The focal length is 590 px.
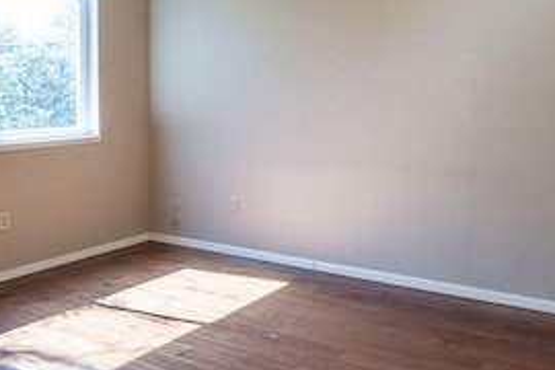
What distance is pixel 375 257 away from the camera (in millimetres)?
3828

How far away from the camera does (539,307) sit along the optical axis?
3.32 metres

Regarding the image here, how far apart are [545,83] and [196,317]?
2.24 meters

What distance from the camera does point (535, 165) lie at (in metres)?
3.20

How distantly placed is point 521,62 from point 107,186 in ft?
9.83

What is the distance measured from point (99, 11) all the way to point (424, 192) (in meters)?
2.64

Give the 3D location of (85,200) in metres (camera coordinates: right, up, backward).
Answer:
(-1.39, -0.08, -4.32)

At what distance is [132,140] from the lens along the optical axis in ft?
15.2

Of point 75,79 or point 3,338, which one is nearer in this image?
point 3,338

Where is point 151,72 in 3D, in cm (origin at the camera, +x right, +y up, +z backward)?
(-102, 92, -468)

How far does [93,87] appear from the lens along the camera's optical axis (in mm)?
4293

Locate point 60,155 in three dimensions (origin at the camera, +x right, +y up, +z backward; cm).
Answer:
(-150, 23, -409)

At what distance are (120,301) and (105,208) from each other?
1.17 m

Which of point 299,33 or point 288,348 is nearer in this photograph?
point 288,348

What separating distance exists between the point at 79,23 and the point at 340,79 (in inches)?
78.3

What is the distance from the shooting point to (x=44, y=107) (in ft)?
13.4

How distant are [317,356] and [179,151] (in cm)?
229

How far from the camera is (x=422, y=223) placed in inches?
142

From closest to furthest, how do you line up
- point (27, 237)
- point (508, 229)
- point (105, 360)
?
point (105, 360) < point (508, 229) < point (27, 237)

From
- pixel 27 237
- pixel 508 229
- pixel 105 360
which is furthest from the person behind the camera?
pixel 27 237

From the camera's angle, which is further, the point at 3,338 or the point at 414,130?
the point at 414,130

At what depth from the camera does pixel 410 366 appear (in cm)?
270

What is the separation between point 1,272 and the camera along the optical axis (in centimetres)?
383
